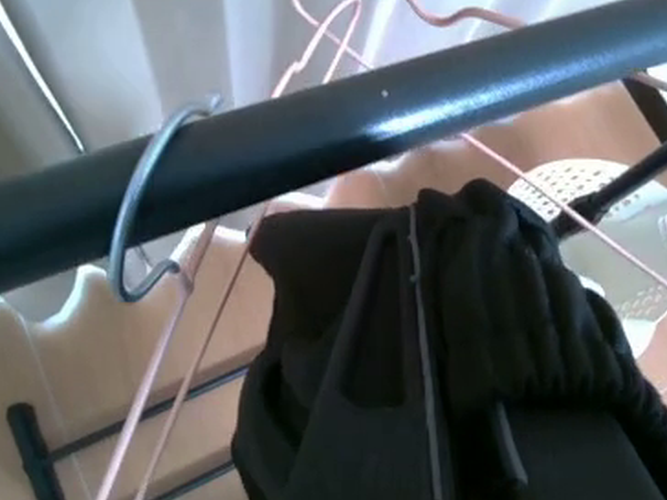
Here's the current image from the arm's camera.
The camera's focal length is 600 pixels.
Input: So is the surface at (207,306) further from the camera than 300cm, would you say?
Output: No.
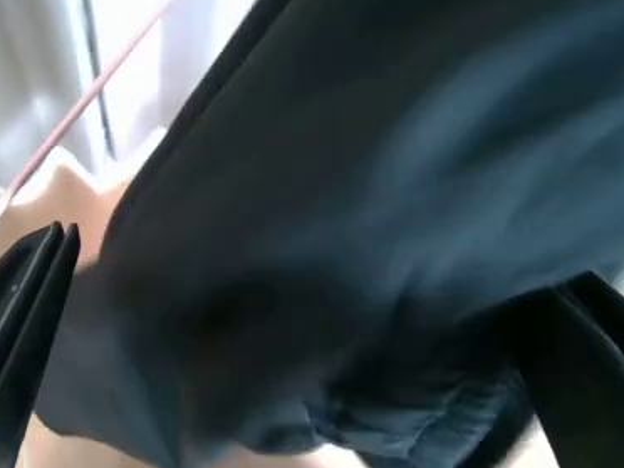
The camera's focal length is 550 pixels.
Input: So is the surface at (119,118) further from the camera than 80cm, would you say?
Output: Yes.
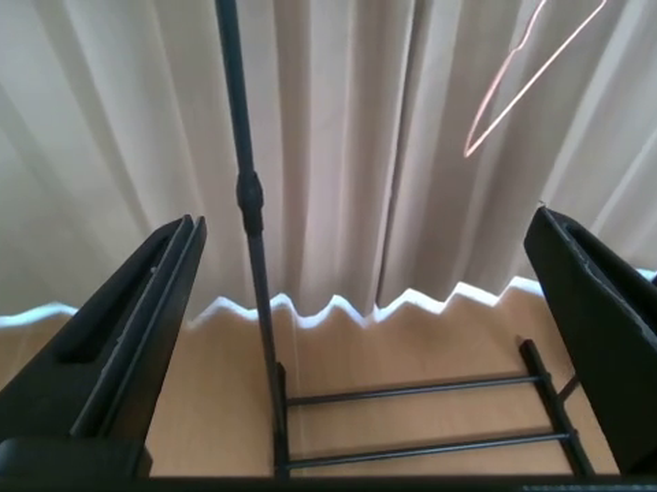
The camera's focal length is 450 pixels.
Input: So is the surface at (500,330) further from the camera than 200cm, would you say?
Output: No.
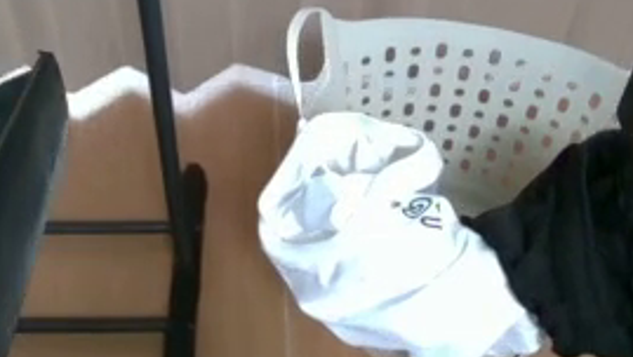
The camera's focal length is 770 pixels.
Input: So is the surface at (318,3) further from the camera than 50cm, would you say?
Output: Yes.
